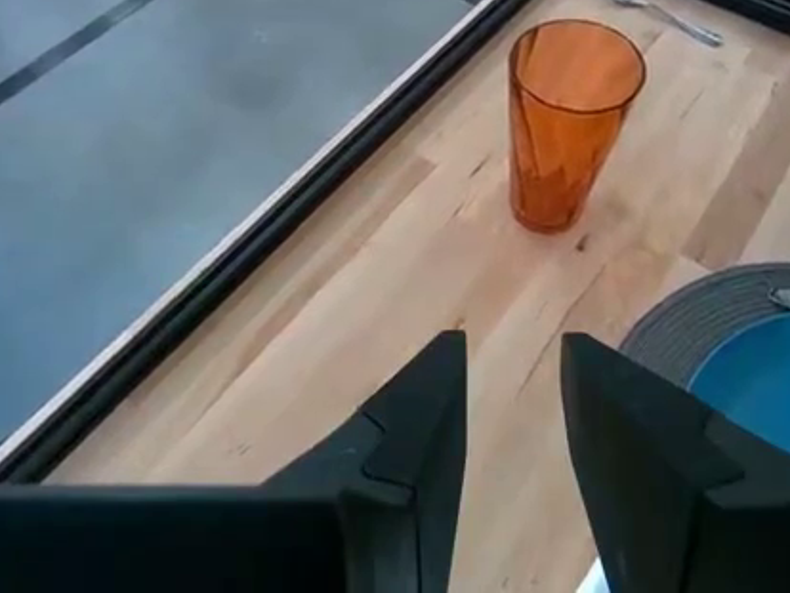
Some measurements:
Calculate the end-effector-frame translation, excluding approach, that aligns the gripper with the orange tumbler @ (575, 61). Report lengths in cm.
right: 7.8 cm and up: 3.4 cm
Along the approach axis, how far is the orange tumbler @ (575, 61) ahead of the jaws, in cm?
38.4 cm
